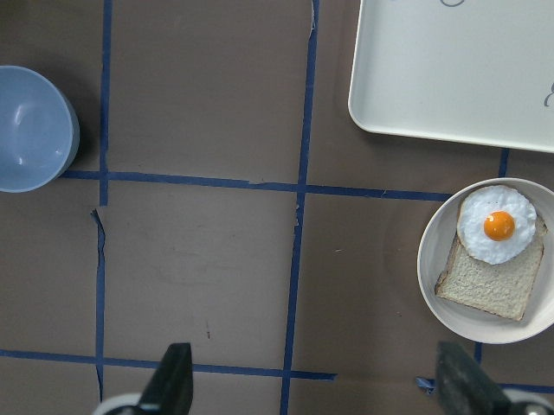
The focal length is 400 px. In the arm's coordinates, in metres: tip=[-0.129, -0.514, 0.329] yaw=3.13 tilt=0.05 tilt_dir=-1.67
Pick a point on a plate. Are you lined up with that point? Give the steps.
Plate: at (476, 324)
Where the gripper would land: (290, 238)
Offset right in the picture ≈ 0.223 m
Offset up in the picture ≈ -0.108 m
Picture right, in the arm's axes = (cos(yaw), sin(yaw)) = (cos(3.13), sin(3.13)) = (-1.000, 0.012)
Picture up, in the arm's axes = (-sin(yaw), cos(yaw)) = (-0.012, -1.000)
Move = offset right × picture right + offset up × picture up = 0.223 × (-1.000, 0.012) + (-0.108) × (-0.012, -1.000) = (-0.222, 0.111) m
Target = tip + move = (-0.129, -0.514) + (-0.222, 0.111) = (-0.351, -0.403) m
Distance to move = √((-0.222)² + 0.111²) = 0.248 m
Lined up (within 0.02 m)? 0.248 ≥ 0.02, so no
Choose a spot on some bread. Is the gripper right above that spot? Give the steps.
Bread: at (499, 289)
Where the gripper would land: (290, 238)
Offset right in the picture ≈ 0.248 m
Offset up in the picture ≈ -0.063 m
Picture right, in the arm's axes = (cos(yaw), sin(yaw)) = (cos(3.13), sin(3.13)) = (-1.000, 0.012)
Picture up, in the arm's axes = (-sin(yaw), cos(yaw)) = (-0.012, -1.000)
Move = offset right × picture right + offset up × picture up = 0.248 × (-1.000, 0.012) + (-0.063) × (-0.012, -1.000) = (-0.247, 0.066) m
Target = tip + move = (-0.129, -0.514) + (-0.247, 0.066) = (-0.376, -0.448) m
Distance to move = √((-0.247)² + 0.066²) = 0.256 m
Lined up (within 0.02 m)? 0.256 ≥ 0.02, so no
